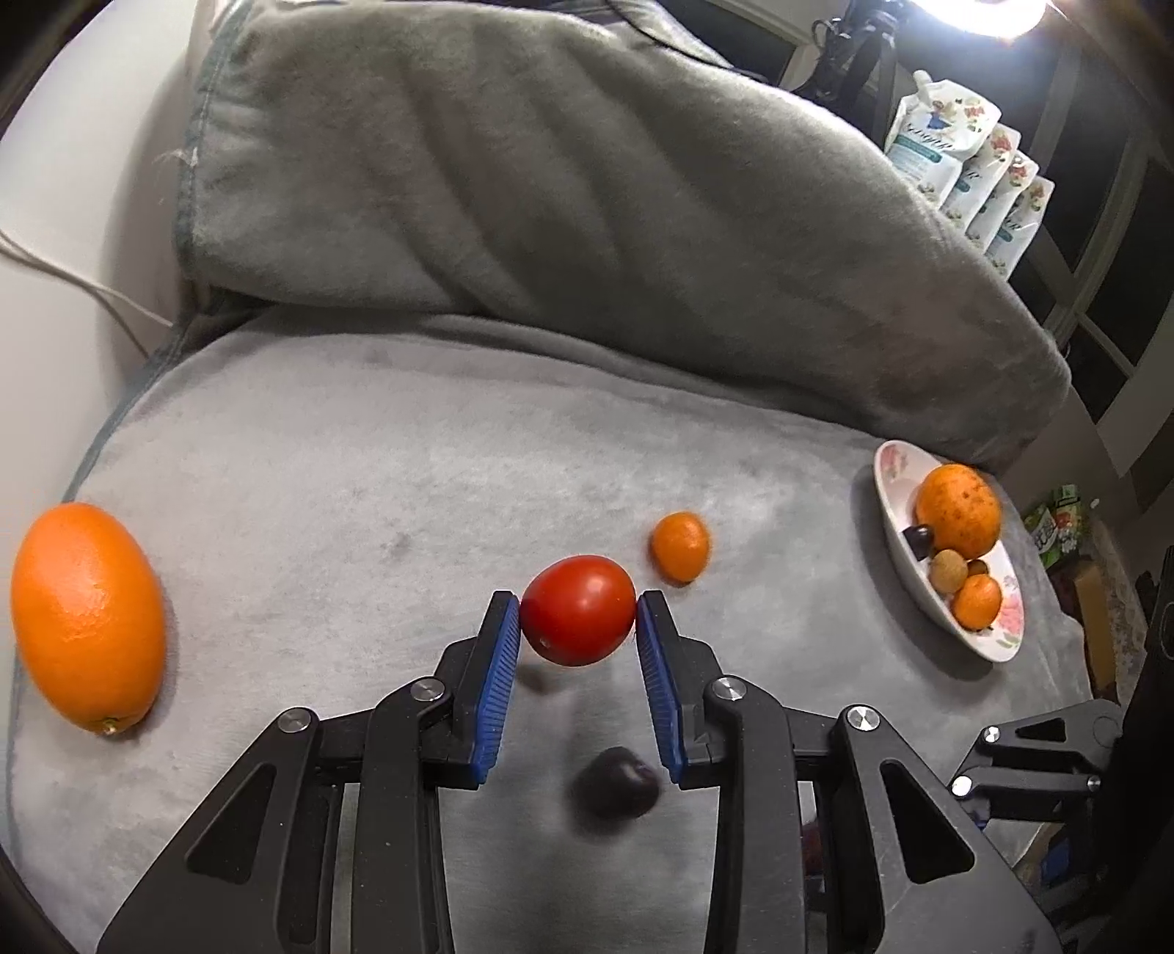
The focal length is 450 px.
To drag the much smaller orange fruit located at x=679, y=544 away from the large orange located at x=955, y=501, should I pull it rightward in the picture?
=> No.
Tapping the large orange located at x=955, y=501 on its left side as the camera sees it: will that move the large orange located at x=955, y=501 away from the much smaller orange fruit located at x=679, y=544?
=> Yes.
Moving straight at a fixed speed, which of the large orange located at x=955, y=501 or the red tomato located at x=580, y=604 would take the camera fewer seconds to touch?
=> The red tomato.
